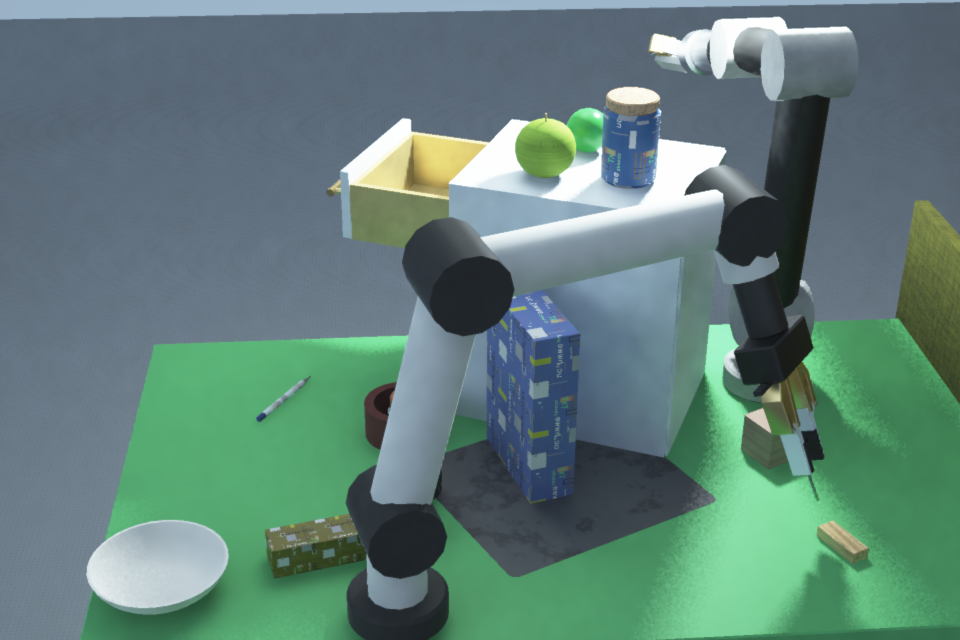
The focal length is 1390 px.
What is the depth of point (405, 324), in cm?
350.8
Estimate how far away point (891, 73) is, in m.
5.240
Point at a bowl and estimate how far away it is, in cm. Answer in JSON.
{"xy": [157, 566], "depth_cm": 158.9}
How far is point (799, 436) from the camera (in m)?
1.594
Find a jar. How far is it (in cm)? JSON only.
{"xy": [630, 137], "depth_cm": 167.2}
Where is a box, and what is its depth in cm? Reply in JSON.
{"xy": [534, 395], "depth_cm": 162.9}
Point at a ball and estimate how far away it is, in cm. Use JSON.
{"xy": [587, 129], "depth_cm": 177.6}
